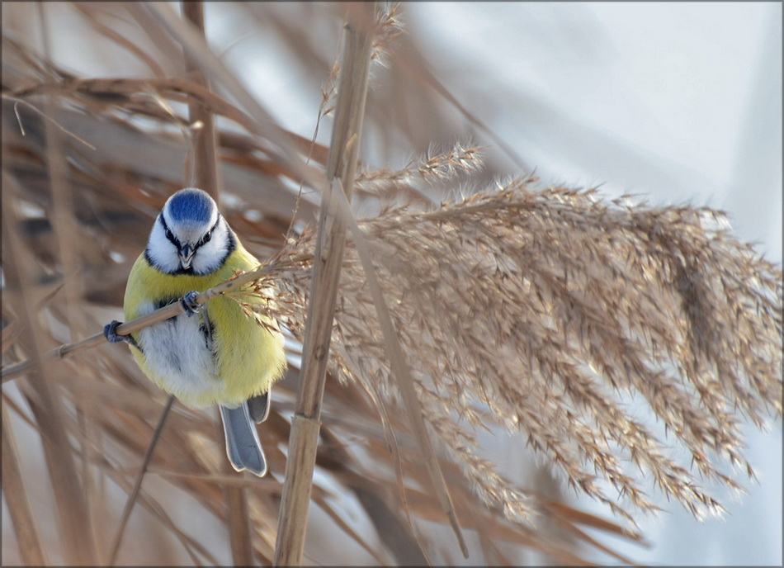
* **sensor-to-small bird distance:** 387 millimetres
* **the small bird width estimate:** 53 millimetres
